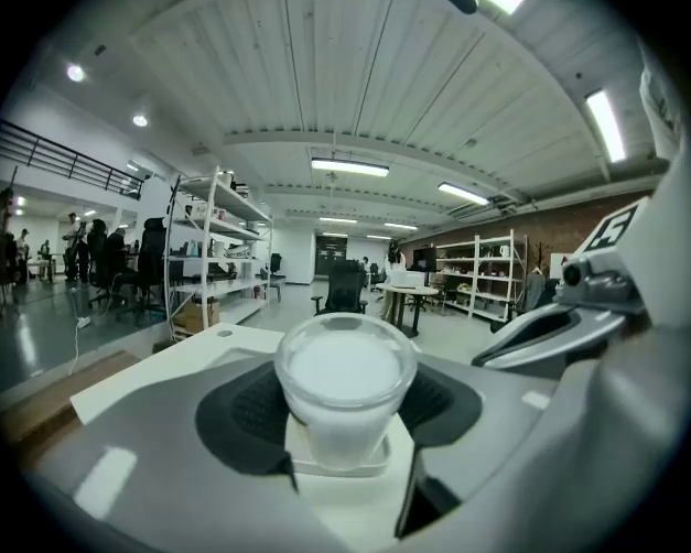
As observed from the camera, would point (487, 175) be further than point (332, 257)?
No

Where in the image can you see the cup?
(345, 385)

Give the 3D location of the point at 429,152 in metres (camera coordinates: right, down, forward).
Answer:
(1.138, -1.677, 1.792)

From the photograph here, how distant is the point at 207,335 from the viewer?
42.1 centimetres

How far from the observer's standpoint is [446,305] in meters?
4.001

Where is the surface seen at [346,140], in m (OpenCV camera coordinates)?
(0.016, -1.656, 1.677)

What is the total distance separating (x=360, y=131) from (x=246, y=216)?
84.45 inches

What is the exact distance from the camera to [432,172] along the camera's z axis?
7.234 ft

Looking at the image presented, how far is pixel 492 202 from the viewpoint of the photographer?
2.542m

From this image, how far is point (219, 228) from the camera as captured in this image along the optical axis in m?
1.572

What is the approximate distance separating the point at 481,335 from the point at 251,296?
4091mm

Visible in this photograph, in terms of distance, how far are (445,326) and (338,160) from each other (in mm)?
3047

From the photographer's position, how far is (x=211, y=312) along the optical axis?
125.8 cm

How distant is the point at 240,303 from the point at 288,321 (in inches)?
35.97

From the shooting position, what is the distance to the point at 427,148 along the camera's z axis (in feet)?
5.675

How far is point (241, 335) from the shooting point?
18.52 inches

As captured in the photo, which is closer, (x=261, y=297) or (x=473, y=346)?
(x=473, y=346)

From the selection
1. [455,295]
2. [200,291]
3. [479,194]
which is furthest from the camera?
[455,295]
